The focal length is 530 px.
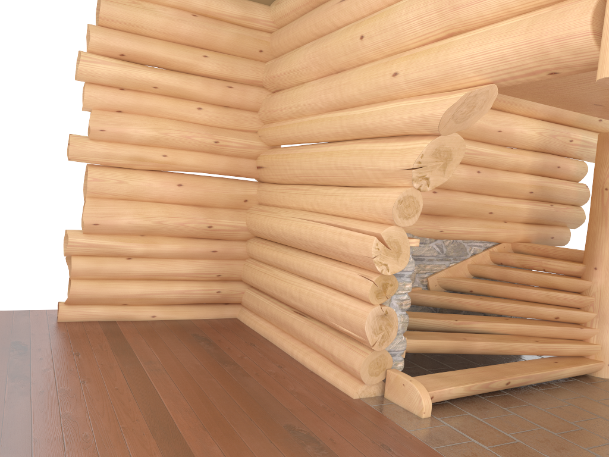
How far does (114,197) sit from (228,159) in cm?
159

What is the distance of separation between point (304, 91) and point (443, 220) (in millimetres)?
2413

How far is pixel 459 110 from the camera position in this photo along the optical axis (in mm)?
4049

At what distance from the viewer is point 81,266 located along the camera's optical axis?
6.53 metres

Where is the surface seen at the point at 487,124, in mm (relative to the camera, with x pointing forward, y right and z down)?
(6789, 2354, -1336)

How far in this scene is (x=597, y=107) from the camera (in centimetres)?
559

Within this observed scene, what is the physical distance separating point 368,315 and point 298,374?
1146 mm

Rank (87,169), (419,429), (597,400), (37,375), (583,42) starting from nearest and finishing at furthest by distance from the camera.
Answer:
(583,42), (419,429), (37,375), (597,400), (87,169)

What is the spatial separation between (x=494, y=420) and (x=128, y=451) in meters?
3.07

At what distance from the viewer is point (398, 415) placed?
4.58m

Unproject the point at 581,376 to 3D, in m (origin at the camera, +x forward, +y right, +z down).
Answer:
(6.22, 3.27, 1.75)

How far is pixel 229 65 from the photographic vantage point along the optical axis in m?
7.05

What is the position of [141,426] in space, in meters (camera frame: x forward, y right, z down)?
(3.93, -1.21, 1.47)

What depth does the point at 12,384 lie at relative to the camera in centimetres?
449

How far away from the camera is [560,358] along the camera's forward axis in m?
6.20

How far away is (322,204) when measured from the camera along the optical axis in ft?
19.2

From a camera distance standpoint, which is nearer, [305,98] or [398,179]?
[398,179]

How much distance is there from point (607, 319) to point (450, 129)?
12.0 ft

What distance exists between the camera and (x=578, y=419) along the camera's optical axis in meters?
4.88

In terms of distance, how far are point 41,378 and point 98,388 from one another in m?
0.56

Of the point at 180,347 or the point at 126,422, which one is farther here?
the point at 180,347

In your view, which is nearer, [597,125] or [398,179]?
[398,179]

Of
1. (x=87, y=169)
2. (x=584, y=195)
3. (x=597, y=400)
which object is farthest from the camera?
(x=584, y=195)
